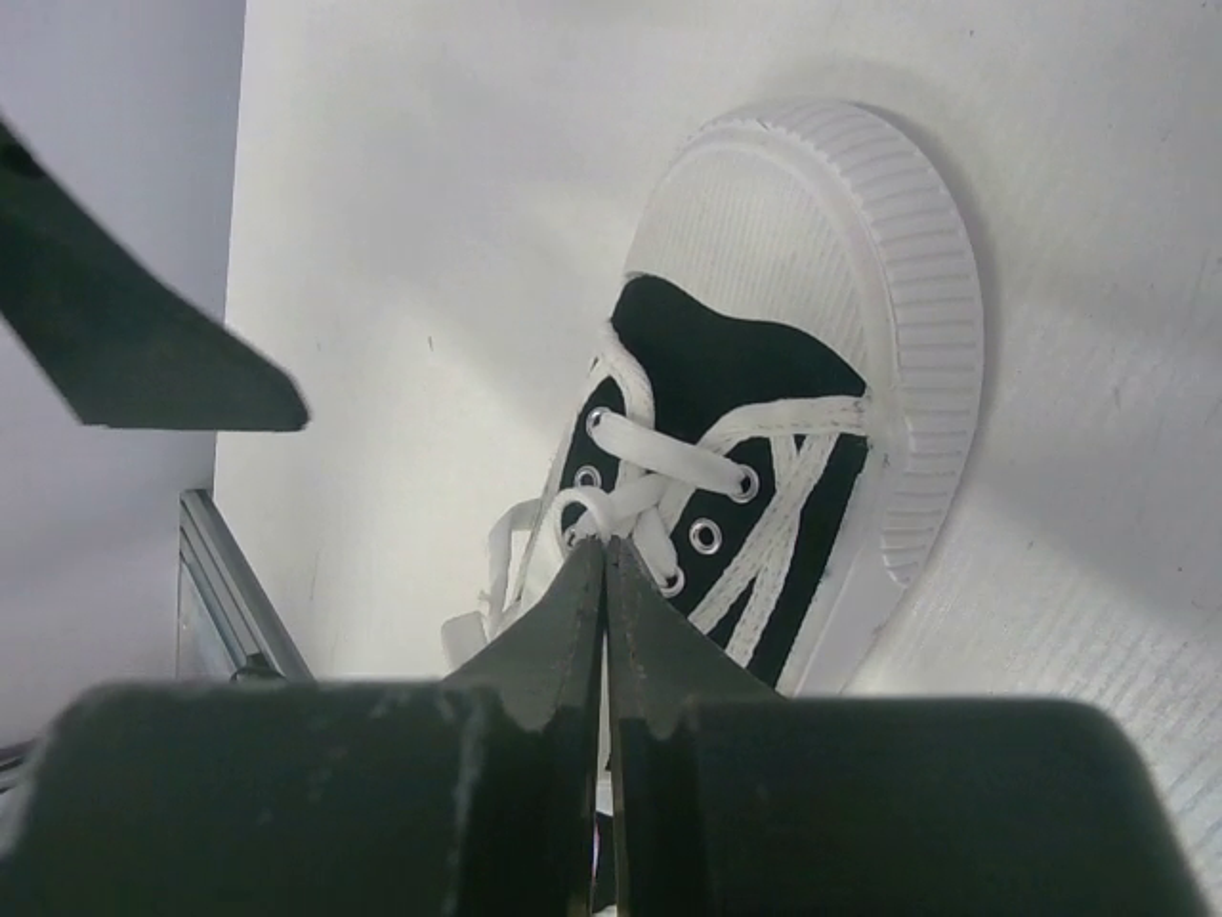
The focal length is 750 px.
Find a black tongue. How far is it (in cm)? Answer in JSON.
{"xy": [711, 363], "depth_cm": 17.6}
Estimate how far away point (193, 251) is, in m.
0.594
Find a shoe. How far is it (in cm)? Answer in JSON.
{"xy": [774, 425], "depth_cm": 16.1}
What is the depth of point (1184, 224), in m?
0.140
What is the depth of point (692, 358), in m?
0.179
